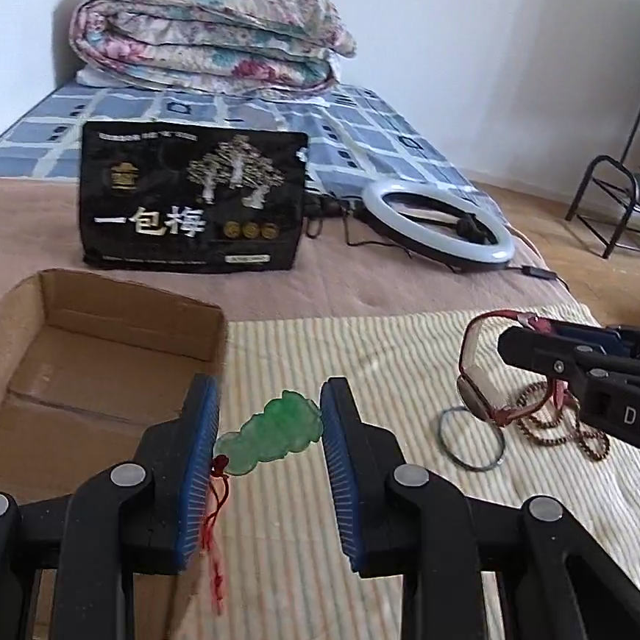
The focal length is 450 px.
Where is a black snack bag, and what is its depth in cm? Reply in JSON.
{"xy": [172, 196], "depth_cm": 45.0}
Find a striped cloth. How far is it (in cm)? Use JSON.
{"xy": [307, 612], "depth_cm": 22.0}
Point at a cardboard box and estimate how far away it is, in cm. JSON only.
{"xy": [57, 382], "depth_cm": 31.9}
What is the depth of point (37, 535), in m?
0.06
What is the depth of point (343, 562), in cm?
25.1
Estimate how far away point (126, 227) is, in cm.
44.3
